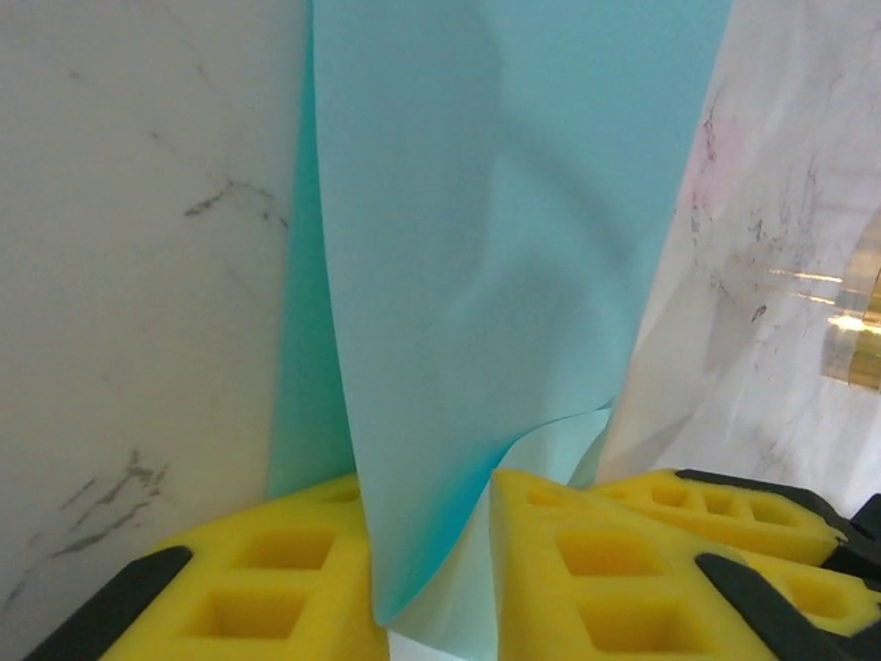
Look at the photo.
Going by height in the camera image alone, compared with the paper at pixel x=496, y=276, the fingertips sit lower.
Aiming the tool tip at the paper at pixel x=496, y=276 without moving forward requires 9 mm to the right and 34 mm up.
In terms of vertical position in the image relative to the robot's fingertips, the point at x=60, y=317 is further up.
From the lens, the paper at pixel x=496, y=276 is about 95 mm away.
